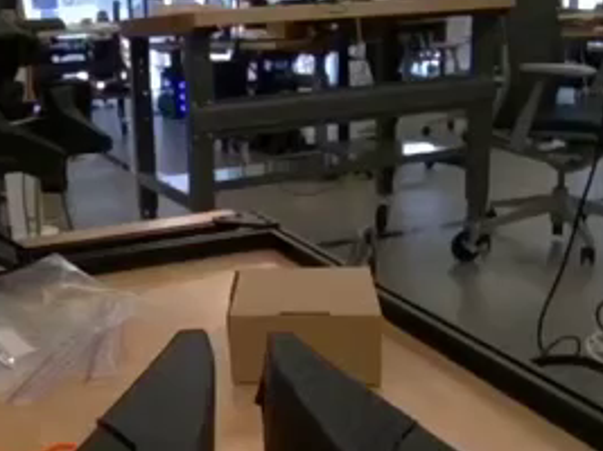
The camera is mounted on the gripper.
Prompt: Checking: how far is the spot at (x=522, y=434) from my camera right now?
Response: 0.47 meters

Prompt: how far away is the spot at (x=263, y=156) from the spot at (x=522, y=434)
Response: 2.67 meters

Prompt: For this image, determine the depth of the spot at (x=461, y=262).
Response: 3.21 meters

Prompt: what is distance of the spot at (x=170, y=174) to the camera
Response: 3.06 meters

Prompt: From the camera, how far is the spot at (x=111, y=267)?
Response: 0.76 meters

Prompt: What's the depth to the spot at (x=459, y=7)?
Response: 2.87 meters

